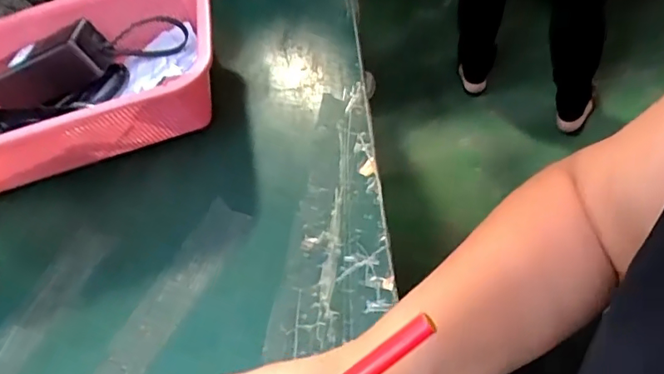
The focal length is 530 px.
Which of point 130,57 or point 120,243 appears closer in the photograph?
point 120,243

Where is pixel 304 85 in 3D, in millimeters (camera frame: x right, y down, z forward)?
(-27, -103, 537)

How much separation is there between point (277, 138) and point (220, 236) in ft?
0.353

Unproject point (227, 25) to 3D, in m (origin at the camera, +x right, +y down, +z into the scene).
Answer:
(-0.137, -0.214, 0.709)

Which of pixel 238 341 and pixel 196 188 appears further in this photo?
pixel 196 188

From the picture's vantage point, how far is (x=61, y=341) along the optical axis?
0.430m

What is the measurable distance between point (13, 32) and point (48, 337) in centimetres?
35.8

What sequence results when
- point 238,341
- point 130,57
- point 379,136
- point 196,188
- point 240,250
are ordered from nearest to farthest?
point 238,341, point 240,250, point 196,188, point 130,57, point 379,136

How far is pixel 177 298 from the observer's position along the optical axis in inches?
16.63

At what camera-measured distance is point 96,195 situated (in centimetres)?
51.8

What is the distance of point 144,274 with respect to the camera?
446mm

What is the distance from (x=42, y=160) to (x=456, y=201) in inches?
39.85

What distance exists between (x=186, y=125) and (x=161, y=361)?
218 mm

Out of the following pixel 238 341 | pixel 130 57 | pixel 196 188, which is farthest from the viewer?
pixel 130 57

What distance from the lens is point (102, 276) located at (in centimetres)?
45.4

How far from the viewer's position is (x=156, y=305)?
1.387 feet

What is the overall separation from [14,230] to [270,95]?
0.865 feet

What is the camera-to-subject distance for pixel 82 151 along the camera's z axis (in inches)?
20.29

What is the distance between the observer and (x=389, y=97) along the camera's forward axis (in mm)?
1526

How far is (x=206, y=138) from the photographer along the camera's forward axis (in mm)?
532

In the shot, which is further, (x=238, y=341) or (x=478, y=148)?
(x=478, y=148)

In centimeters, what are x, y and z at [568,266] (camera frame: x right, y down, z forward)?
(13.9, 4.7, 30.4)

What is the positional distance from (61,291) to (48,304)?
0.013 m
